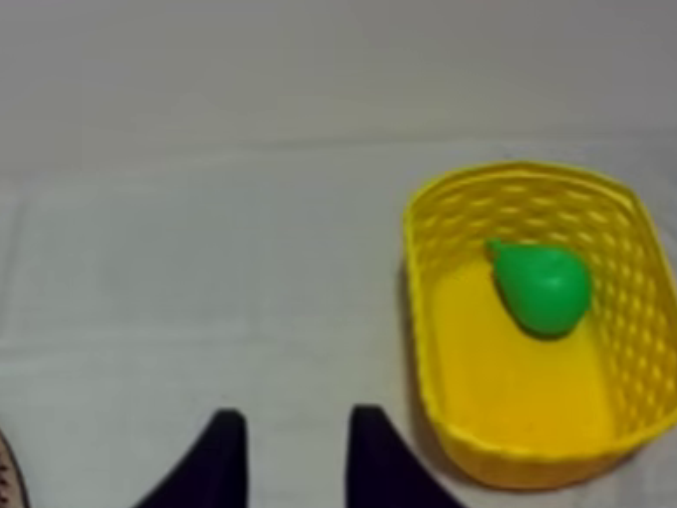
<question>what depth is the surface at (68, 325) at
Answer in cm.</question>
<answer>50.7 cm</answer>
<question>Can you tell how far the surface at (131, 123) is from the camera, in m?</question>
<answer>0.580 m</answer>
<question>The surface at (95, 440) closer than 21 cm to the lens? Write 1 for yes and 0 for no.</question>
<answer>0</answer>
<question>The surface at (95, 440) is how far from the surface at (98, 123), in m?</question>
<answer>0.285 m</answer>
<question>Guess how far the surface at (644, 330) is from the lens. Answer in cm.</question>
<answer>43.6 cm</answer>
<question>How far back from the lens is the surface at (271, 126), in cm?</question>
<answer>60.0 cm</answer>
